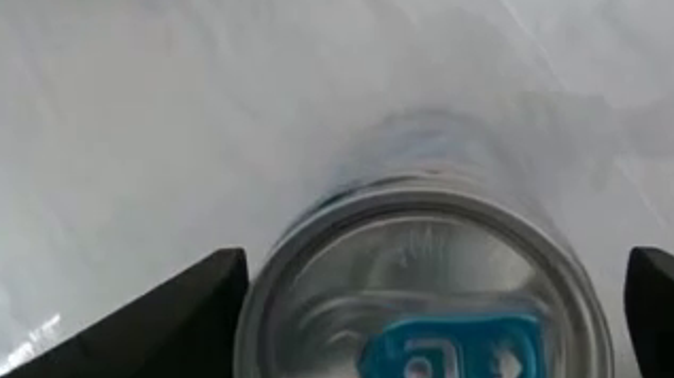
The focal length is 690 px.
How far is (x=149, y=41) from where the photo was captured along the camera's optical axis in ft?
0.772

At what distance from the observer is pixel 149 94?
23.9 centimetres

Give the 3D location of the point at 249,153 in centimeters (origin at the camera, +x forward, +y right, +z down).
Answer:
(23.7, -2.9, -1.2)

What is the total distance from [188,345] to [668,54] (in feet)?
0.614

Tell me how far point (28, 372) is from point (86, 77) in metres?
0.192

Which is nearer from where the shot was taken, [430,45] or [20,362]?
[430,45]

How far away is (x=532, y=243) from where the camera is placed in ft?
0.332

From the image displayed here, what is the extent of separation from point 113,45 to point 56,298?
9.6cm

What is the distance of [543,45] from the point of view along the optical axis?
213mm

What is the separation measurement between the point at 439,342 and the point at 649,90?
147 millimetres

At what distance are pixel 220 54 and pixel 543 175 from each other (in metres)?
0.115

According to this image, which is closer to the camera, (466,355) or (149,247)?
(466,355)

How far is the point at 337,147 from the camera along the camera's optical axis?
0.760 ft

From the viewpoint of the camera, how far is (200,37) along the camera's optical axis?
0.762ft

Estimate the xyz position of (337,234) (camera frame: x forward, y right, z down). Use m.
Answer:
(0.103, 0.000, 0.007)

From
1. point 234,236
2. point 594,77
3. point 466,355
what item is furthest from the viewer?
point 234,236

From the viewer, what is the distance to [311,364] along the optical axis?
0.348ft

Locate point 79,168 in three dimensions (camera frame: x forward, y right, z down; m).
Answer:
(0.249, -0.090, -0.007)

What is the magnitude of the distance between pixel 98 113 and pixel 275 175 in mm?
66

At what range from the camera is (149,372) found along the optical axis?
69 millimetres

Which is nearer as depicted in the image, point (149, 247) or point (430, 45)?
point (430, 45)

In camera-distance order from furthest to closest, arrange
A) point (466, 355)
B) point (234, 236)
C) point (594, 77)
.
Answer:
1. point (234, 236)
2. point (594, 77)
3. point (466, 355)

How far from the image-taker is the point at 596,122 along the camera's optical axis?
0.215 m
